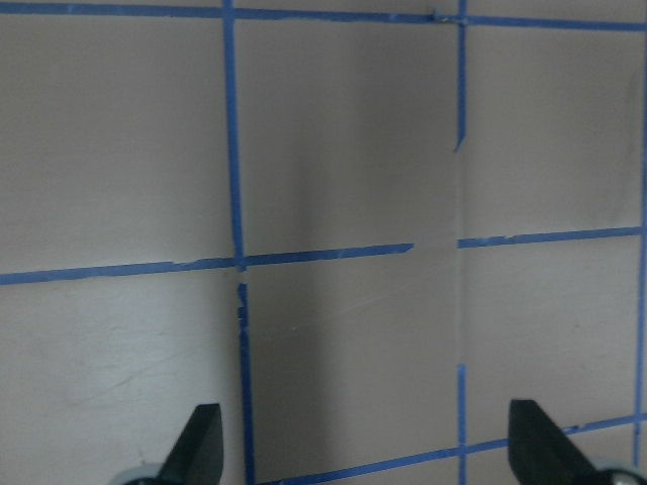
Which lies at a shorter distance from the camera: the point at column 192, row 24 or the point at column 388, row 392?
the point at column 192, row 24
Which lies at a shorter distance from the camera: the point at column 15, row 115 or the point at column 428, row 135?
the point at column 15, row 115
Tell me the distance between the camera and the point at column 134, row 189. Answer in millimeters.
444 millimetres
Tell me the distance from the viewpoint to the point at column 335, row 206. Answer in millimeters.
486 millimetres
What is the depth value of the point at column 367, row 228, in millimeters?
496 millimetres
